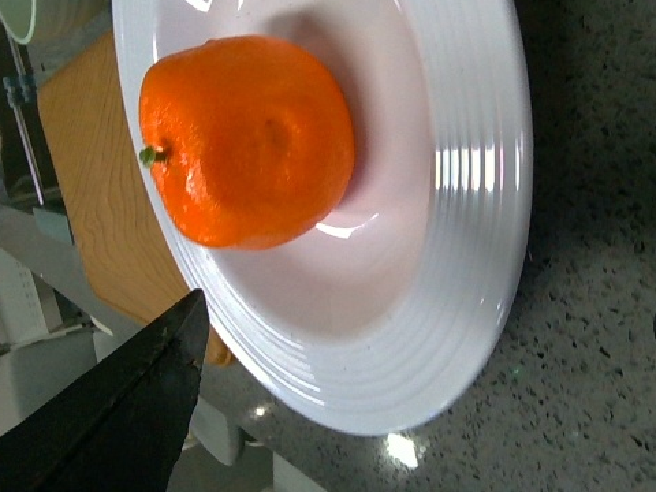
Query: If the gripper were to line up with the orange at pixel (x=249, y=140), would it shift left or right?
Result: Pretty sure it's left.
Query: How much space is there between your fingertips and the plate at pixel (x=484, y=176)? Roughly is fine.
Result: That's about 3 centimeters.
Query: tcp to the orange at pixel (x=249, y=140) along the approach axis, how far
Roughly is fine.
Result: Approx. 7 centimeters.
